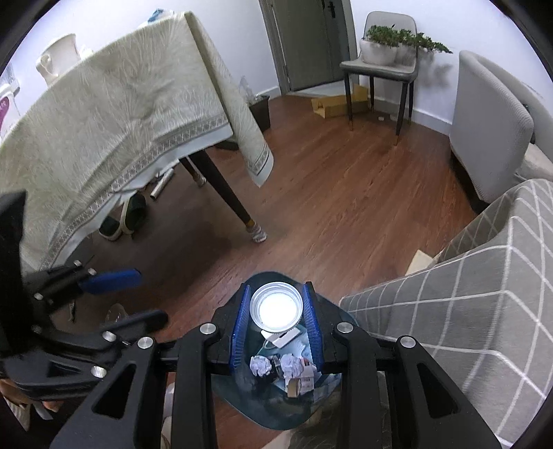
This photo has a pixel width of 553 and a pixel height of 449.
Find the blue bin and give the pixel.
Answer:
(265, 405)

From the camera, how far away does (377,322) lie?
20.6 centimetres

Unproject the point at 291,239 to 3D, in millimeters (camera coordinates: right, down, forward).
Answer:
(53, 23, 752)

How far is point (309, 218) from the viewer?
792 millimetres

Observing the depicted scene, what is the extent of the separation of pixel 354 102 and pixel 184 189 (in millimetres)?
1276

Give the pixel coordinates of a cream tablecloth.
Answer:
[103,121]

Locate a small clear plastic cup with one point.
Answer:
(276, 307)

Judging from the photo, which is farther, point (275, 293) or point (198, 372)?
point (275, 293)

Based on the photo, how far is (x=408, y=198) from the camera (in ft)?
2.479

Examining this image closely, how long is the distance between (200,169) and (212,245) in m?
0.362

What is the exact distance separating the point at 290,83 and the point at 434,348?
2384 mm

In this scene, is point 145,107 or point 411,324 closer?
point 411,324

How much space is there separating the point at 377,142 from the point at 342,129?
252 mm

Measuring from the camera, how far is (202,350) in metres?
0.067

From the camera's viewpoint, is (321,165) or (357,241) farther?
(321,165)

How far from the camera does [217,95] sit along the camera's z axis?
33.2cm

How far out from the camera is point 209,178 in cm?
54.8

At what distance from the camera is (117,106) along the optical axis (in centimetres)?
22.7

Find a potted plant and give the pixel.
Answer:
(394, 37)

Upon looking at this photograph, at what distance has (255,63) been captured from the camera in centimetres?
149.4

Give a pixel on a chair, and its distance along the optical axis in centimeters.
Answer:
[377,69], 74.5 centimeters

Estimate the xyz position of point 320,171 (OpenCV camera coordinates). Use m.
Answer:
(0.207, -0.290, 0.955)
